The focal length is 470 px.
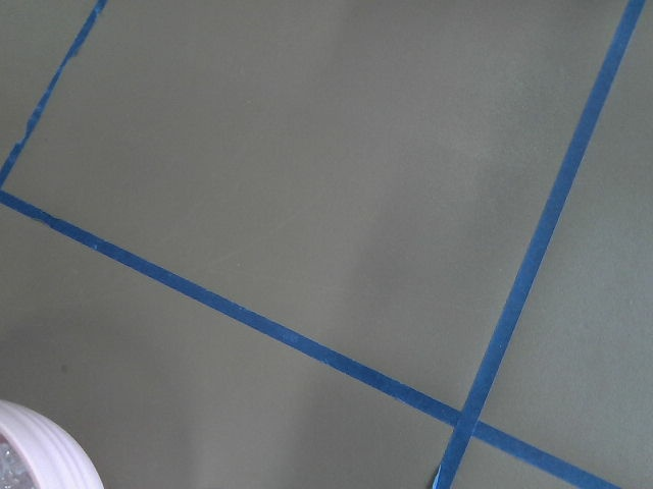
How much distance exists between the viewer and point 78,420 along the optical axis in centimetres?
32.8

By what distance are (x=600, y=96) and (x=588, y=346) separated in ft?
0.530

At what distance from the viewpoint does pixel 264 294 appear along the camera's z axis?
1.053 ft

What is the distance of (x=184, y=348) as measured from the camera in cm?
32.4

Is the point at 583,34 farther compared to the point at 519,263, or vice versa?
the point at 583,34

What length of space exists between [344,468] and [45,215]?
0.959ft

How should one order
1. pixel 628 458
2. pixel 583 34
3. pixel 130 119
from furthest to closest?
pixel 130 119 > pixel 583 34 > pixel 628 458

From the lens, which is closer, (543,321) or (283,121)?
(543,321)

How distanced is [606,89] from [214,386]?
324 mm

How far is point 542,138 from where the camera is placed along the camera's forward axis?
0.308m

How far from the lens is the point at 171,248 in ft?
1.122

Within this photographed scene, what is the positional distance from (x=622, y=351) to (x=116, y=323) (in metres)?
0.328

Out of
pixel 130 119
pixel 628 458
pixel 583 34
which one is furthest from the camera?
pixel 130 119

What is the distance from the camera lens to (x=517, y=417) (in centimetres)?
27.6

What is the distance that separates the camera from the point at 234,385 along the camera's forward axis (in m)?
0.312

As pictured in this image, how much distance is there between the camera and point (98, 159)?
37.1 centimetres

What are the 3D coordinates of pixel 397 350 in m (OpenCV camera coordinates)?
(0.044, 0.068, 0.297)

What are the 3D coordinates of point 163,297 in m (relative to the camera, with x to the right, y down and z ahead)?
(-0.116, 0.039, 0.335)

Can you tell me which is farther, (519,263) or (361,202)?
(361,202)

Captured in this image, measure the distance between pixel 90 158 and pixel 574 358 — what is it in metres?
0.372

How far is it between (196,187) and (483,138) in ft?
0.675

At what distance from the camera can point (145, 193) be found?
1.169ft

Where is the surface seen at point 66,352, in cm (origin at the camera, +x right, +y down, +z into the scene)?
(-18.8, 8.0, 34.0)
